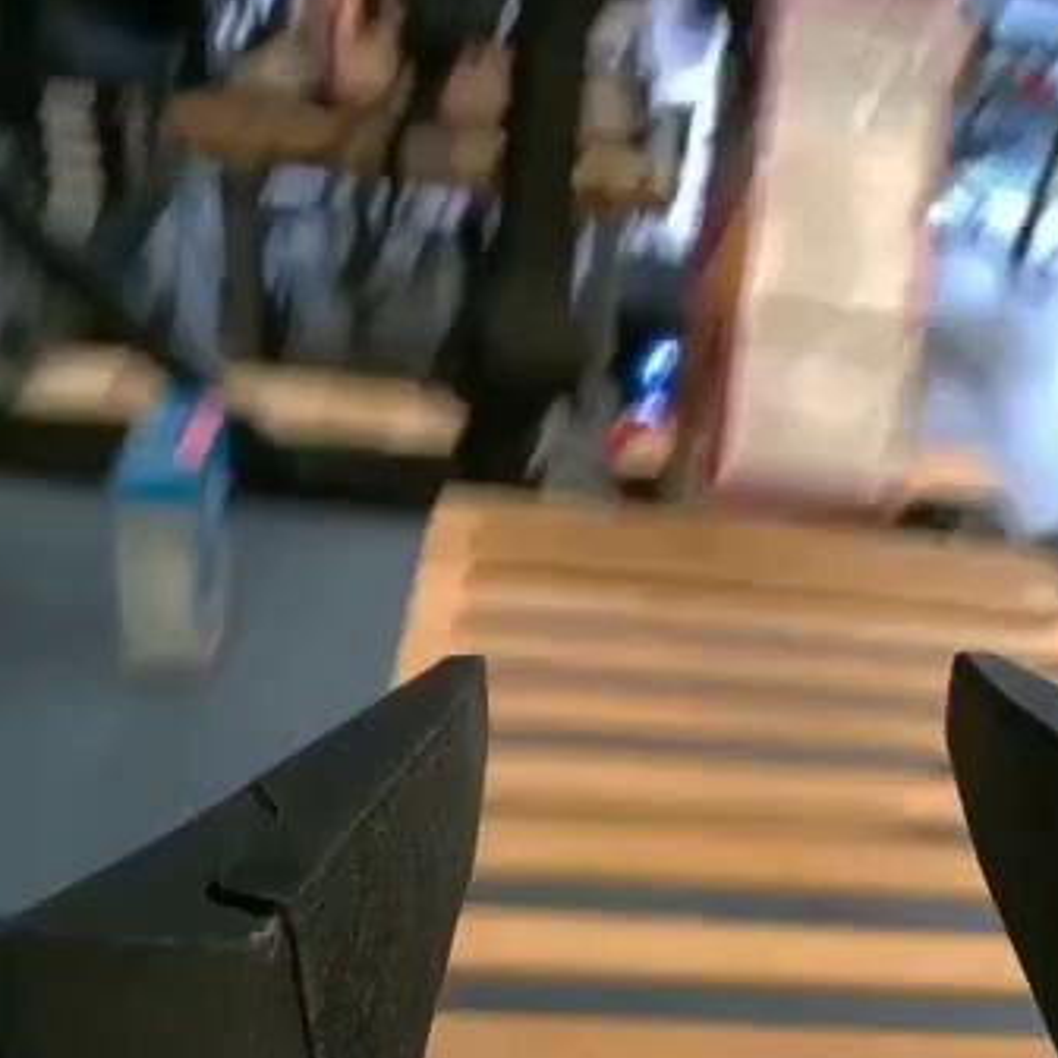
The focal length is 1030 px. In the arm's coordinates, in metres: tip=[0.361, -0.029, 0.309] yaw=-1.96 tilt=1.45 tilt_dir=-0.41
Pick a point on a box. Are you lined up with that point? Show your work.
Box: pixel (171, 477)
Spot straight below the gripper: below the picture
Gap right in the picture ≈ -0.211 m
Gap up in the picture ≈ 0.361 m
Picture right, in the arm's axes = (cos(yaw), sin(yaw)) = (cos(-1.96), sin(-1.96)) = (-0.379, -0.925)
Picture up, in the arm's axes = (-sin(yaw), cos(yaw)) = (0.925, -0.379)
Move = gap right × picture right + gap up × picture up = -0.211 × (-0.379, -0.925) + 0.361 × (0.925, -0.379) = (0.414, 0.058) m
New position = tip + move = (0.361, -0.029) + (0.414, 0.058) = (0.775, 0.029) m
Distance to move = √(0.414² + 0.058²) = 0.418 m
Lined up (within 0.02 m)? 0.418 ≥ 0.02, so no
